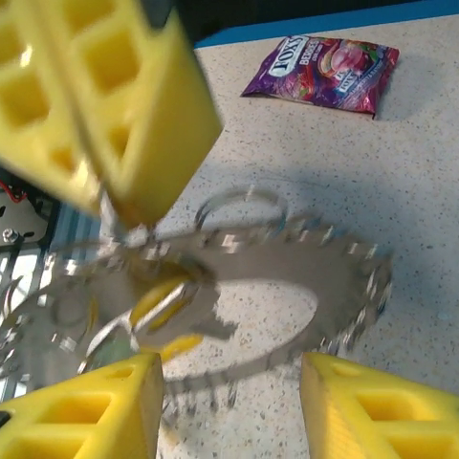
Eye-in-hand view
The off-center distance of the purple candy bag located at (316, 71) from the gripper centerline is one hundred five millimetres to the right.
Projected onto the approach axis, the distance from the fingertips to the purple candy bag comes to four hundred sixteen millimetres.
